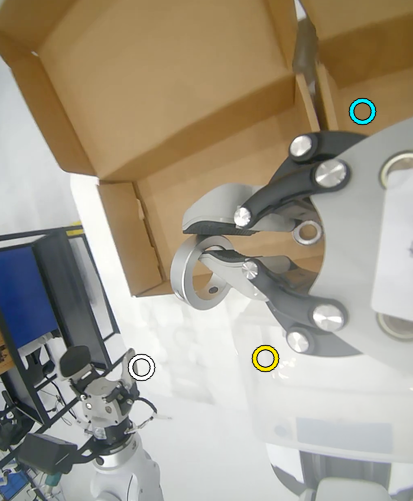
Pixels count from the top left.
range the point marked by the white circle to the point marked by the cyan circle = 25.0 in
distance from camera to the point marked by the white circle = 18.4 in
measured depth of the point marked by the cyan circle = 8.9 in
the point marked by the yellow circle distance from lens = 13.6 in
